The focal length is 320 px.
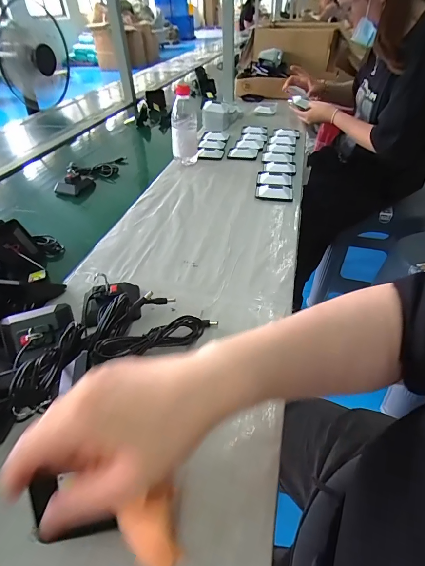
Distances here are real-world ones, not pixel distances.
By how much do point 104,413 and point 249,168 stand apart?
29.62 inches

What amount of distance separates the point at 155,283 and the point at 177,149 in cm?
47.4

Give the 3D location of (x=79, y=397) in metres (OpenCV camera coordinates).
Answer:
(-0.075, 0.064, 0.180)

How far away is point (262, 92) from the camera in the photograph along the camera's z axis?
1.379 meters

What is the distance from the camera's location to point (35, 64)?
149.1cm

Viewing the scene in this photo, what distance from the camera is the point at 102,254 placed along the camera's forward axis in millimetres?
542

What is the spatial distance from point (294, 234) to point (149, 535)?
483 mm

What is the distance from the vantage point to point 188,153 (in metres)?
0.843

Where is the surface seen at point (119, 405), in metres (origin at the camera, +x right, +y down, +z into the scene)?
(-0.052, 0.069, 0.180)

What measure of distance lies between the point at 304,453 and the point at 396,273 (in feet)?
2.507

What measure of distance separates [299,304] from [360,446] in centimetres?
89.6

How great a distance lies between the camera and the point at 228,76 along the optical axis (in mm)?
1259

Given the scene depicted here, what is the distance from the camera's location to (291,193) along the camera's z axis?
0.701 metres

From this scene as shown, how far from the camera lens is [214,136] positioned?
971mm

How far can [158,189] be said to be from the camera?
0.744 metres

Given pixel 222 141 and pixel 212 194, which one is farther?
pixel 222 141

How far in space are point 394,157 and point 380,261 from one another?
0.645 metres

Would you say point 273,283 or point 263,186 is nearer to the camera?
point 273,283

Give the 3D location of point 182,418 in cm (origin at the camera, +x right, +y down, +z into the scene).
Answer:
(-1.7, 7.7, 18.2)

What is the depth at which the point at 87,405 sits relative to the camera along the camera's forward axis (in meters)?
0.177

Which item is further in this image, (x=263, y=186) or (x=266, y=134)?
(x=266, y=134)

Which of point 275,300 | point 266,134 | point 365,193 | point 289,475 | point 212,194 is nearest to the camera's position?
point 275,300

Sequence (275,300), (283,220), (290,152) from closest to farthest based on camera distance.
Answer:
(275,300)
(283,220)
(290,152)
